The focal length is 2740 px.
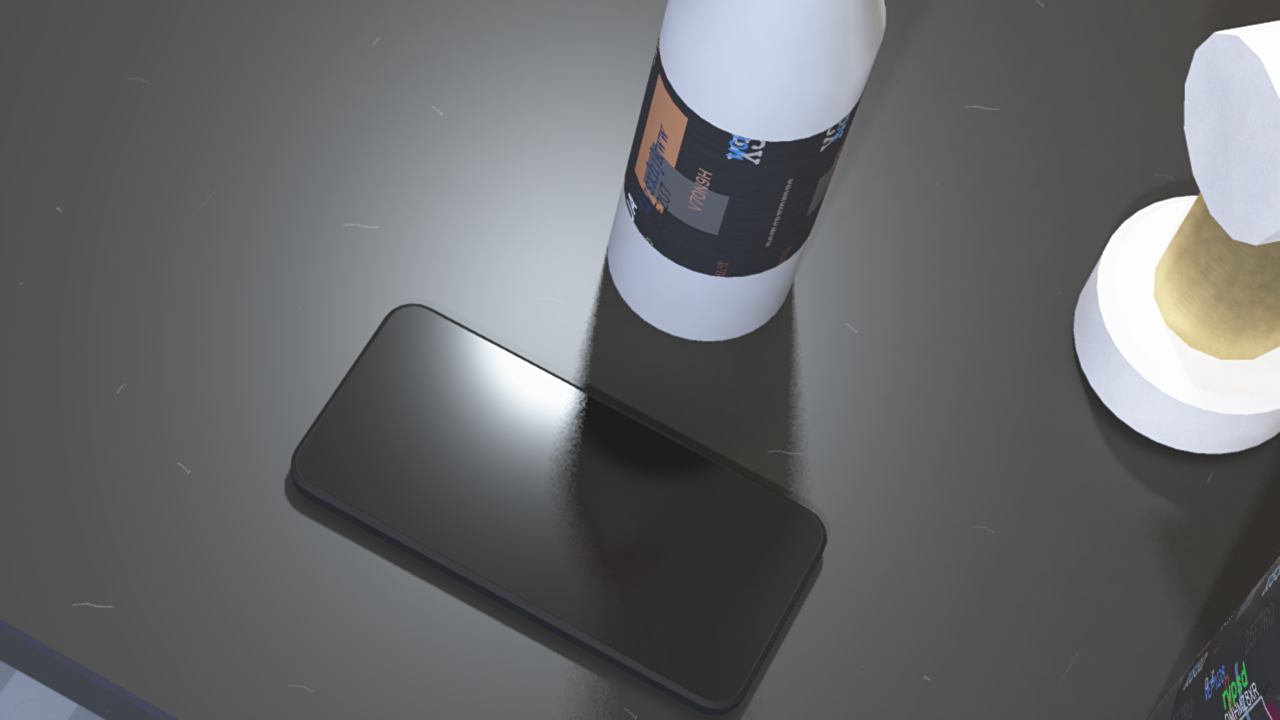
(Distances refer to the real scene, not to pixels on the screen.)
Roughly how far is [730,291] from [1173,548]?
6.27 inches

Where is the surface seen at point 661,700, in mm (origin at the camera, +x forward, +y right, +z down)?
(801, 6, 99)

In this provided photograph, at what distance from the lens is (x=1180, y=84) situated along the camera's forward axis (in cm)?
93.5

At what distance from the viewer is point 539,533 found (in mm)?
812

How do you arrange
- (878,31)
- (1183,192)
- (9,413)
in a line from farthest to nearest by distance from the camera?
(1183,192), (9,413), (878,31)

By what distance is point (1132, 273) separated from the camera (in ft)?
2.798

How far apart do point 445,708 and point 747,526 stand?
0.350 ft

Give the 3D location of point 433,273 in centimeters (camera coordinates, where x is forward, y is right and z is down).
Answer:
(85.9, -6.5, -2.7)

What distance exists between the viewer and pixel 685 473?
2.717 feet

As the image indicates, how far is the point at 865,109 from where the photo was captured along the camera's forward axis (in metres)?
0.912

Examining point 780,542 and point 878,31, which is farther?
point 780,542

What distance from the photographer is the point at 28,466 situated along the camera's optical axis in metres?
0.808

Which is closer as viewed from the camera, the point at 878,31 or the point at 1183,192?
the point at 878,31

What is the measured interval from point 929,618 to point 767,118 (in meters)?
0.170

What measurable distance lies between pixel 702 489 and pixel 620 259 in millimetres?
79

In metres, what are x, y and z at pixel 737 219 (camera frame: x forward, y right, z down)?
(0.797, 0.028, -0.041)

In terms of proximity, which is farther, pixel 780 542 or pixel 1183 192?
pixel 1183 192

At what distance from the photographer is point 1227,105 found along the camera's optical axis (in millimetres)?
759

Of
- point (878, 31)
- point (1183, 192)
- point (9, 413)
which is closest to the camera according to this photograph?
point (878, 31)

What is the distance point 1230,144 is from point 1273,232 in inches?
1.18

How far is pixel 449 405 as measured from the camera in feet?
2.716

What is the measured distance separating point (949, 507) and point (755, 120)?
0.158 meters

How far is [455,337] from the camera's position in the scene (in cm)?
83.9
